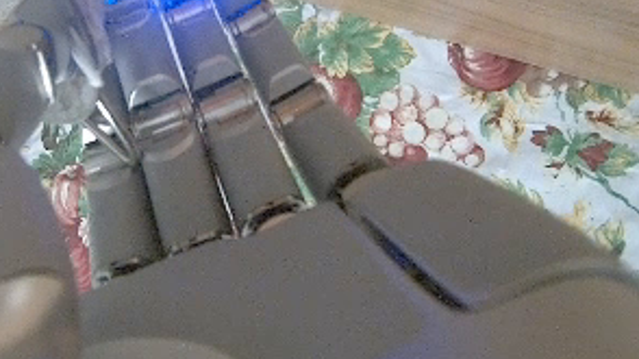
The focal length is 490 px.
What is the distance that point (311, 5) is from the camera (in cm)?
46.6

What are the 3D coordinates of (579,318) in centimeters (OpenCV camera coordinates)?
(2.6, 1.3, 6.4)

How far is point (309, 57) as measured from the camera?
0.46 meters

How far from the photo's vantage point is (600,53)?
0.40 meters

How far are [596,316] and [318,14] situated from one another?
0.43 meters

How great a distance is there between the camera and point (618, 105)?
18.00 inches

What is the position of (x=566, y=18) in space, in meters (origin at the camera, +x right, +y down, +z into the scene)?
(0.153, -0.099, 0.364)

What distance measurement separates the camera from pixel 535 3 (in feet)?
1.17

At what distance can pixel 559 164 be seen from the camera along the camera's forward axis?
0.45 meters

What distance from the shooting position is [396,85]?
458mm

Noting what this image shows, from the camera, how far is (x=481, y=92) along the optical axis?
1.503 ft

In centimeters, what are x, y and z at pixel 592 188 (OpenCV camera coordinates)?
(19.8, 0.2, 44.9)

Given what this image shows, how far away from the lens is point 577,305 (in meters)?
0.07
